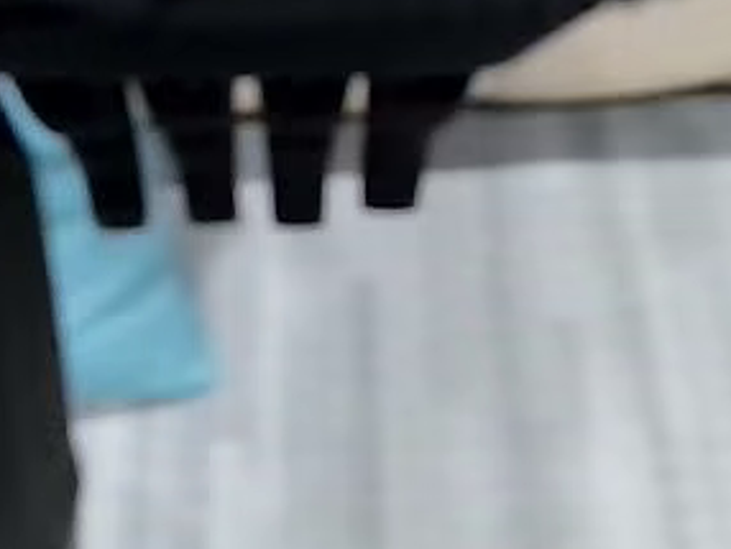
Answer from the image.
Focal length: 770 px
Between the point at <16, 21> and the point at <205, 279>, the one more in the foreground is the point at <16, 21>.
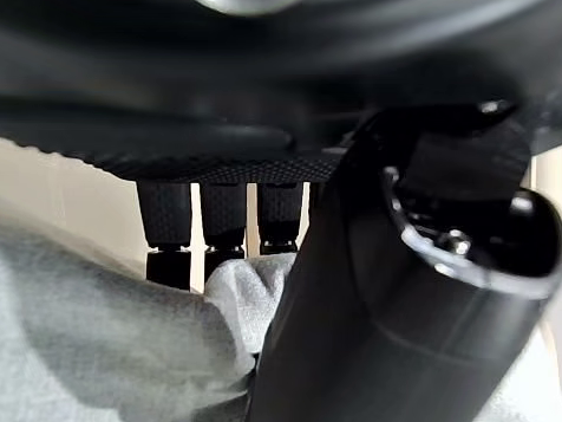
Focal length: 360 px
Between the point at <194, 20> and the point at <215, 248>, the one more in the foreground is the point at <194, 20>.
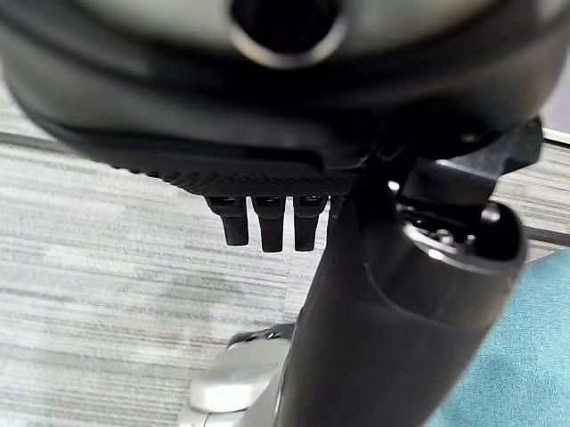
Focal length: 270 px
Between the point at <10, 245> and the point at <411, 218>, the one more in the foreground is the point at <411, 218>.
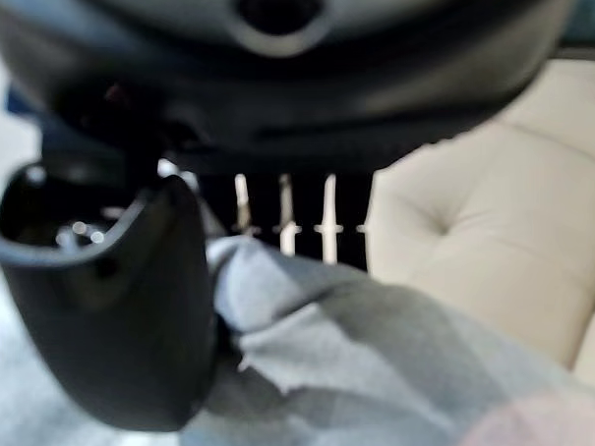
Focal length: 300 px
Between the point at <123, 346> and the point at <351, 5>, the one more in the foreground is the point at <351, 5>.
